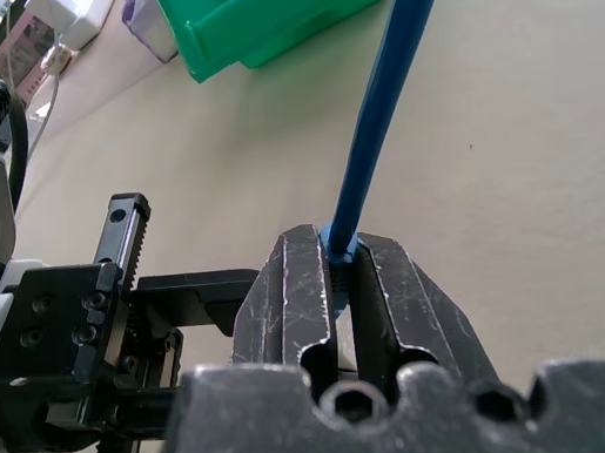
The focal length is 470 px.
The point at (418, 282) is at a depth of 8 cm.
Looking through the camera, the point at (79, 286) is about 12 cm away.
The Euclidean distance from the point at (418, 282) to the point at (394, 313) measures 1 cm.
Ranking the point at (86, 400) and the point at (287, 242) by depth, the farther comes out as the point at (86, 400).
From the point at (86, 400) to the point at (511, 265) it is 12 cm.
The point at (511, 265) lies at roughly 13 cm from the camera.
